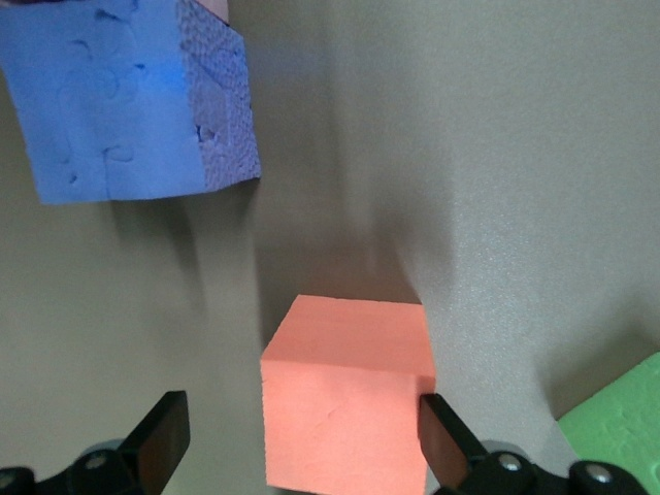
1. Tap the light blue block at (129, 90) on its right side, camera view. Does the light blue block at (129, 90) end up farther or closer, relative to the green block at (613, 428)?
Farther.
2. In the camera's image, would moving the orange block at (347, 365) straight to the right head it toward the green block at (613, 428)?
Yes.
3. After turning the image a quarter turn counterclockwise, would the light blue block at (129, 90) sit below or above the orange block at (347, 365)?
Below.
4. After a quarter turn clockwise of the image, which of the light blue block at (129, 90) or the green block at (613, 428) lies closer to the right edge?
The light blue block.
